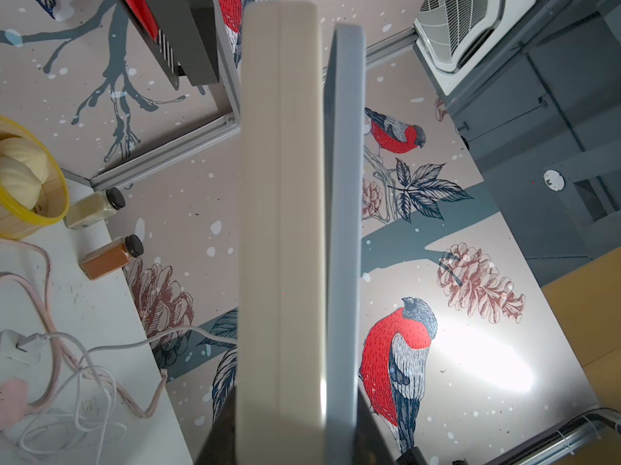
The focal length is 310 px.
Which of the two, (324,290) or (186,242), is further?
(186,242)

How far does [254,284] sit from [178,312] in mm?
827

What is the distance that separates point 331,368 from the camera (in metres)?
0.074

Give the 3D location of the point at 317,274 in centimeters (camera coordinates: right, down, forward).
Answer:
(0.1, 0.9, 7.2)

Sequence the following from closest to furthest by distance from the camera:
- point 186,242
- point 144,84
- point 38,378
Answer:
point 38,378
point 144,84
point 186,242

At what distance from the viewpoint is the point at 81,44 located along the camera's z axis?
0.466 meters

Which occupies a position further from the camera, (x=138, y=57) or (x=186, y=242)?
(x=186, y=242)

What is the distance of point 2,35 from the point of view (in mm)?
391

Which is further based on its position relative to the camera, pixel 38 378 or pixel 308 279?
pixel 38 378

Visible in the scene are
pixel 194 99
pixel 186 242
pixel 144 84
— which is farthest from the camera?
pixel 186 242

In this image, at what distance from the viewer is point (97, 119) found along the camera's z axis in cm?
62.9

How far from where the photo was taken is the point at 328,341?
74 mm

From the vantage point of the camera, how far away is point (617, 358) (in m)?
1.022

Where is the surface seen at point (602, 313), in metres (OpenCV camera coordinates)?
(1.074, 0.279, 1.270)

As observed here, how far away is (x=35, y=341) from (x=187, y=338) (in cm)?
51.6

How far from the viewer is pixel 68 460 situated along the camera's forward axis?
40.2cm

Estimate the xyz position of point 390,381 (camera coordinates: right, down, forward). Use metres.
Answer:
(0.199, 0.353, 0.832)

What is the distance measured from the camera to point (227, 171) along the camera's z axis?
2.754 ft

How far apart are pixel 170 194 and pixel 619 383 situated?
136.5 centimetres

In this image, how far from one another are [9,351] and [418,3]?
1015 mm

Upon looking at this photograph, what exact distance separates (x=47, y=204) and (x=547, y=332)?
1.147 meters

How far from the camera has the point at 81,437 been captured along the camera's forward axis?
0.435m

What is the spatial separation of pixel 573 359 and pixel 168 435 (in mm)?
990
